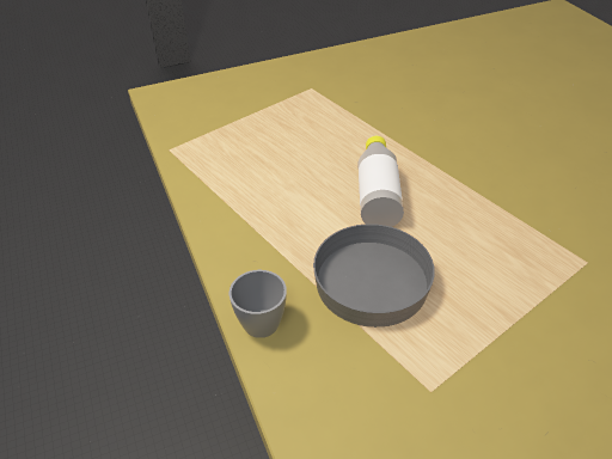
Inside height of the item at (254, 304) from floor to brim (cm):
6
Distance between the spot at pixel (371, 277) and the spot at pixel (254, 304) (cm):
15
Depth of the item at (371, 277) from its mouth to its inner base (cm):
3
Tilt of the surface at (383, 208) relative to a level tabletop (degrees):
90
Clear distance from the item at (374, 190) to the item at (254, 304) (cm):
17
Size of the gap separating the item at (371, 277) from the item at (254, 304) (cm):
5
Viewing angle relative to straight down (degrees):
46
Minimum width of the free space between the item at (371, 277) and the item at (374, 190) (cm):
2
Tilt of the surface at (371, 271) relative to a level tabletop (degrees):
0
